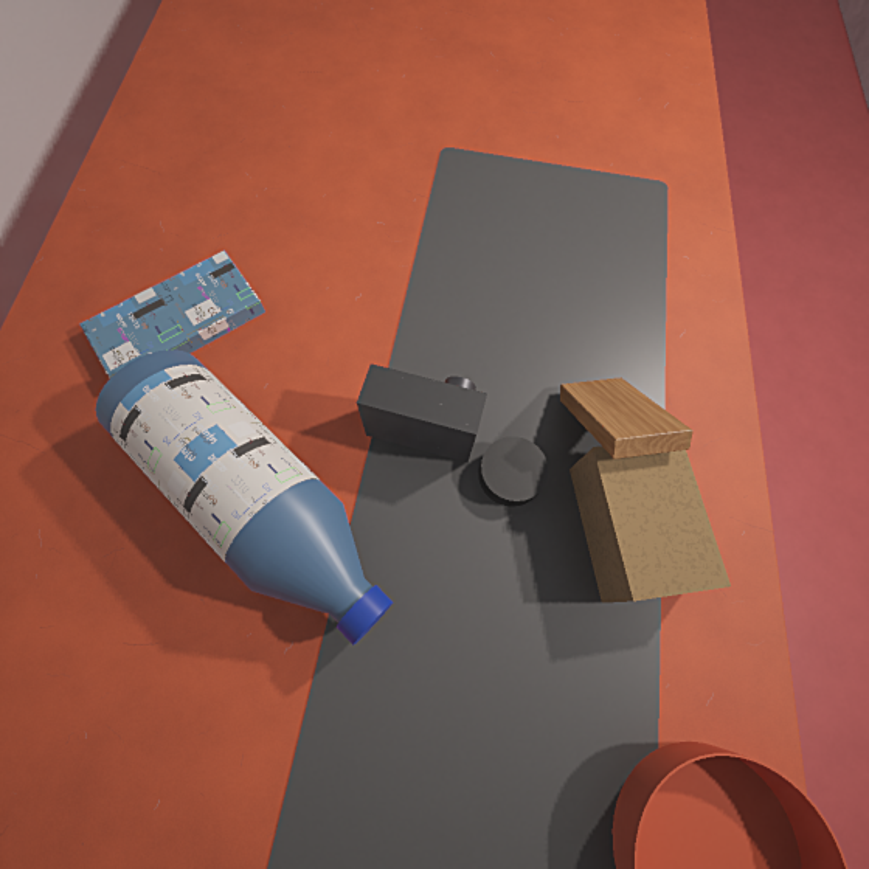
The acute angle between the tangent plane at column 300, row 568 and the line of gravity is 60 deg.
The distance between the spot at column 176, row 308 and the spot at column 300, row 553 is 21.6 centimeters.
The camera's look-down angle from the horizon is 70 deg.
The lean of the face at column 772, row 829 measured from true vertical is 90 deg.
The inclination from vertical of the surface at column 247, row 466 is 70 deg.
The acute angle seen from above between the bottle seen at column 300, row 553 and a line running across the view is 43 deg.
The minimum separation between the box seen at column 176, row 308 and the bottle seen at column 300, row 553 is 3.3 centimeters.
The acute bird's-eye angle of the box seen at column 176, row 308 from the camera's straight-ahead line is 50 deg.
